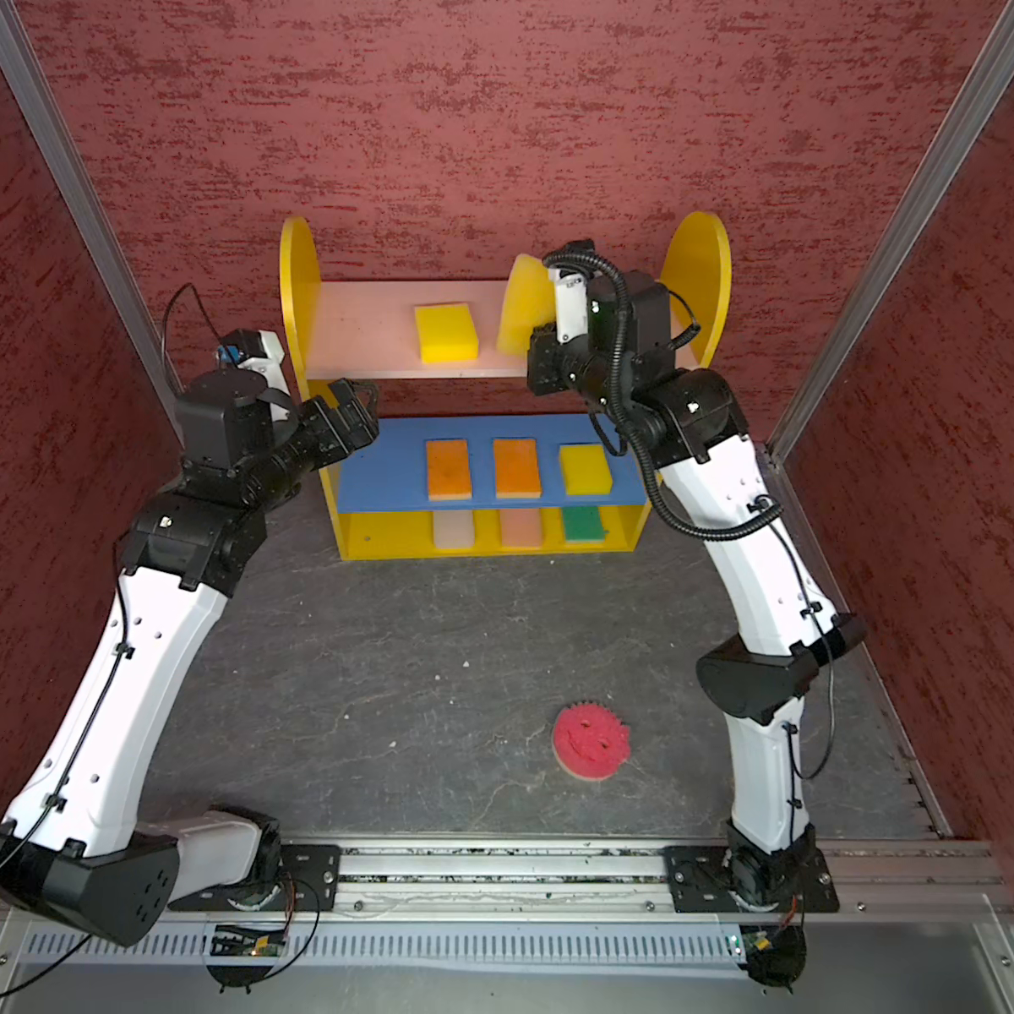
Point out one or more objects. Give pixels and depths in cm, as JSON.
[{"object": "green sponge", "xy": [582, 521], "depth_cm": 107.9}, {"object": "small yellow square sponge", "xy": [587, 474], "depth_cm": 96.2}, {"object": "salmon pink sponge", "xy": [520, 527], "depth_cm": 105.9}]
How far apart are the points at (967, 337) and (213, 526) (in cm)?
96.9
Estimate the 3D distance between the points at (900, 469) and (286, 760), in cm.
100.8
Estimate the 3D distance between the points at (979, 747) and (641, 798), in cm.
44.0
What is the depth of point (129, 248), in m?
0.959
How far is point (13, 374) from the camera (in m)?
0.767
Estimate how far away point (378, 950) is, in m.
0.711
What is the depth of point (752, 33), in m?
0.740
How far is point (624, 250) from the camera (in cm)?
95.2
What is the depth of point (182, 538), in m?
0.447
